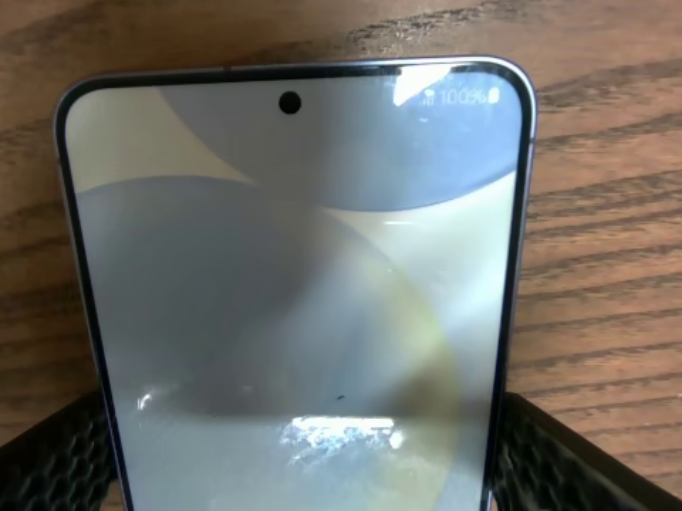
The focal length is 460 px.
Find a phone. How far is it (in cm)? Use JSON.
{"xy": [296, 196], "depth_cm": 7.3}
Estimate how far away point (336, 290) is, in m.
0.078
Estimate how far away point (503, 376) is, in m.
0.084
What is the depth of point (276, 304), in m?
0.079
